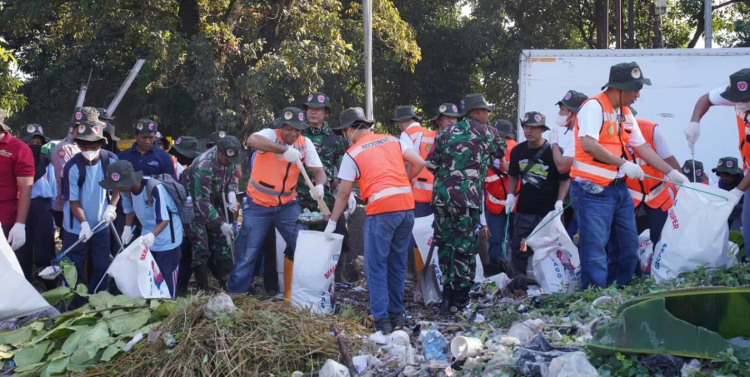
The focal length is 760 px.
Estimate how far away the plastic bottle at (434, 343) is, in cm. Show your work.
Edges: (434, 329), (434, 360)
Actual size ≈ 19.2 cm
Apparent size = 360 - 329 = 31 px
Depth = focal length · actual size / apparent size = 760 · 19.2 / 31 = 470.7 cm
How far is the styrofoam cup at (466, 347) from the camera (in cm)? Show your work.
Edges: (450, 347), (482, 347)
Actual size ≈ 18.5 cm
Apparent size = 482 - 450 = 32 px
Depth = focal length · actual size / apparent size = 760 · 18.5 / 32 = 439.4 cm
